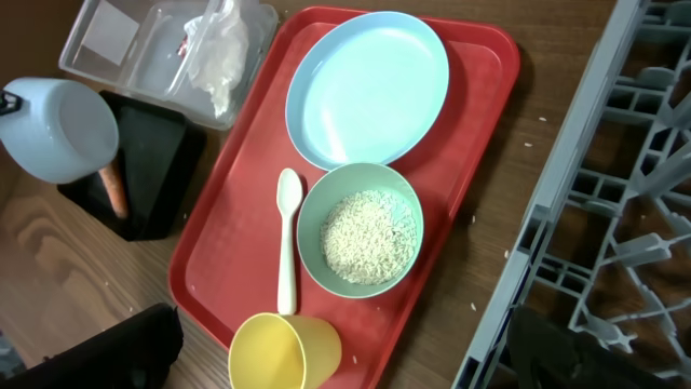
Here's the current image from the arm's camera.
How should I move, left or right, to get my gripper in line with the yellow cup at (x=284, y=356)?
Left

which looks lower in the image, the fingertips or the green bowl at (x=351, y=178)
The fingertips

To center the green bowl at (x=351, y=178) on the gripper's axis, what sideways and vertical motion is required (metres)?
0.008 m to the right; 0.055 m down

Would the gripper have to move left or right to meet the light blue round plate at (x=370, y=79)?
Right

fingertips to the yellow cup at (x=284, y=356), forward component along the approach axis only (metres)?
About 0.161 m

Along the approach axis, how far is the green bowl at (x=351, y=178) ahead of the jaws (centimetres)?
About 23.8 cm

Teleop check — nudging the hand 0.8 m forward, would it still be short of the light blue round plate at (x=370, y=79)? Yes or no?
No

